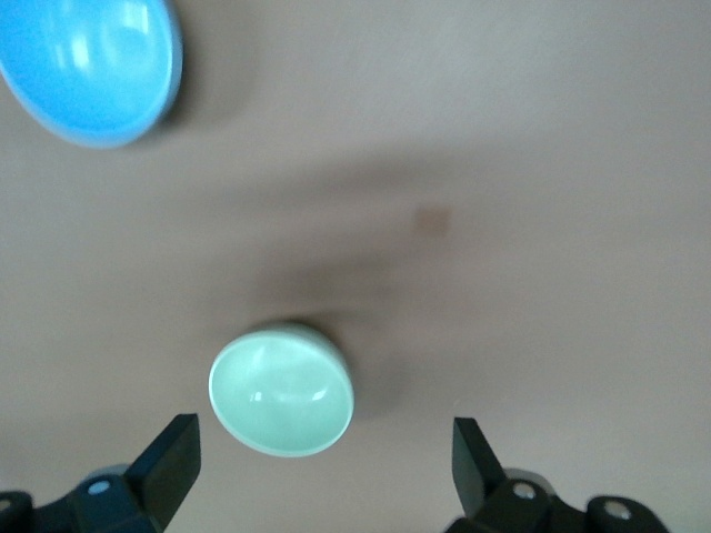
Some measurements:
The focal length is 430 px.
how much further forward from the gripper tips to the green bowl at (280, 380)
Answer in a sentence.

Counting only the direction the gripper points, the green bowl at (280, 380) is ahead of the jaw tips by 0.247 metres.

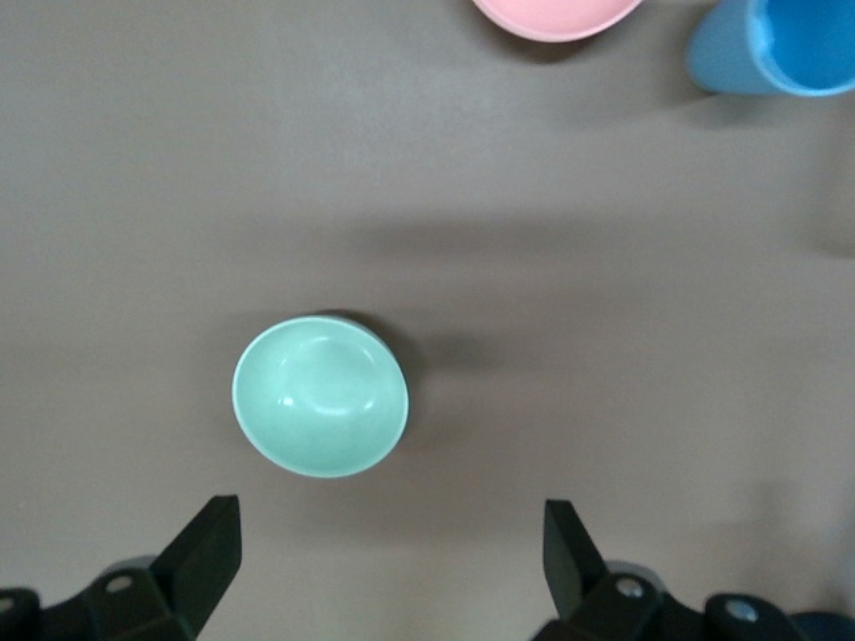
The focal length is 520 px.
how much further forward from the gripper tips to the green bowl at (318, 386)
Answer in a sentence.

Counting only the direction the gripper points, the green bowl at (318, 386) is ahead of the jaw tips by 0.276 metres.

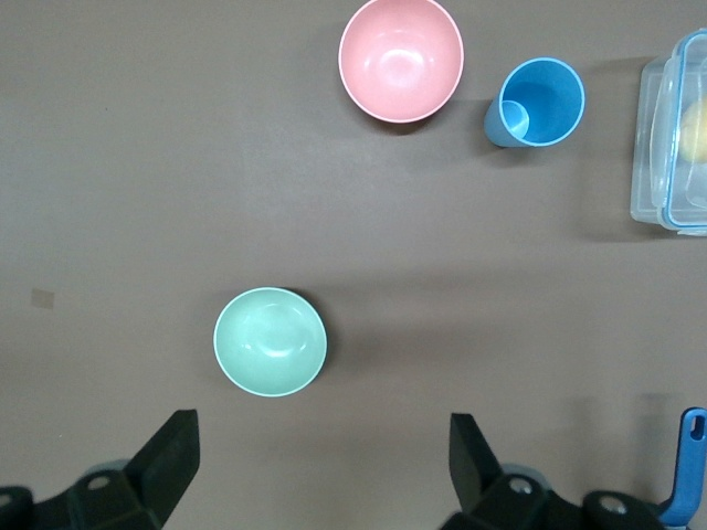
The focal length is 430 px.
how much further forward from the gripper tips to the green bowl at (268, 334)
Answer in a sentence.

Counting only the direction the gripper points, the green bowl at (268, 334) is ahead of the jaw tips by 0.384 metres.

